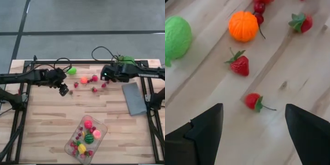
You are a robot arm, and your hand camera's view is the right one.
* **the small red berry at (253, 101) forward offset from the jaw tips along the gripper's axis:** 0.117 m
